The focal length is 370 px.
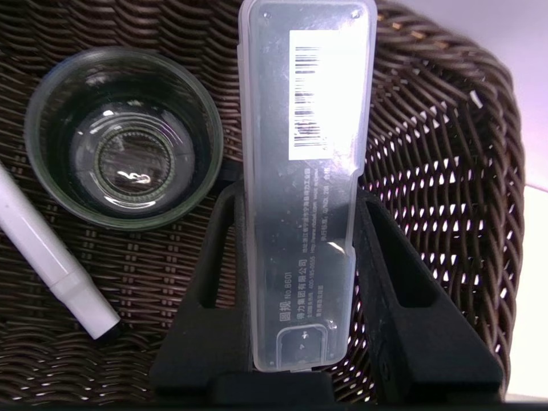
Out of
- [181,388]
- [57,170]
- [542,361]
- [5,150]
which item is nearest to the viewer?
[181,388]

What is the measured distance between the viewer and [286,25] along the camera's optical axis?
11.2 cm

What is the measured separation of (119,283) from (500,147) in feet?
0.620

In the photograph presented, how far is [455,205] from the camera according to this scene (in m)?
0.168

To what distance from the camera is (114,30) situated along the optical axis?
0.533 feet

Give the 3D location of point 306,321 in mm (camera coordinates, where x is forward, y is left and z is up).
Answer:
(151, -13, -48)

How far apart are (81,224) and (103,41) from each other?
90 millimetres

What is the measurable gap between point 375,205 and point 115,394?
130mm

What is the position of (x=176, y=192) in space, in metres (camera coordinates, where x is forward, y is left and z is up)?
(0.195, 0.052, 0.007)

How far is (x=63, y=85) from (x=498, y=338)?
0.202 m

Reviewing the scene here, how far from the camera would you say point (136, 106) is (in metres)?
0.189

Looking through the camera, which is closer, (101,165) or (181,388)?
(181,388)

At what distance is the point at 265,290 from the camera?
143mm

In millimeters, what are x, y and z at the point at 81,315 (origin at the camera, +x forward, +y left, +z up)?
(164, 87, -50)

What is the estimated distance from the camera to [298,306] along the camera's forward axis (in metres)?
0.148

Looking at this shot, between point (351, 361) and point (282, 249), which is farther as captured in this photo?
point (351, 361)

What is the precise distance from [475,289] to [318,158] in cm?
8.8

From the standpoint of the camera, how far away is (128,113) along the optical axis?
190 mm

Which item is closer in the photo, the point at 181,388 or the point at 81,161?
the point at 181,388

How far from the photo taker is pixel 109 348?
0.173m

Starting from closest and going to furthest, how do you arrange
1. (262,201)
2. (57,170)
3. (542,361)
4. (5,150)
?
(262,201) < (57,170) < (5,150) < (542,361)

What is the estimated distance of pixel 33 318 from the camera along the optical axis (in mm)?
174

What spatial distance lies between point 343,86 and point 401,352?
8.2cm
